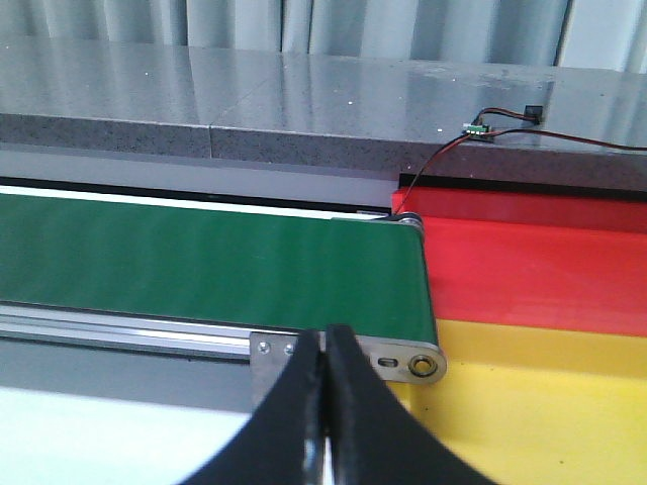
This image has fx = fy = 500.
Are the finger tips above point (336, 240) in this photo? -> No.
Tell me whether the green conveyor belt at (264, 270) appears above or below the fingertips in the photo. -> The green conveyor belt at (264, 270) appears above the fingertips in the photo.
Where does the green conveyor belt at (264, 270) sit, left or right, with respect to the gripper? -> left
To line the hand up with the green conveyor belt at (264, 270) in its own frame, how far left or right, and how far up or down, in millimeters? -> Shift 44 mm left and 78 mm down.
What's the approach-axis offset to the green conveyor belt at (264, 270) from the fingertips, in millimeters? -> That'd be 219 mm.
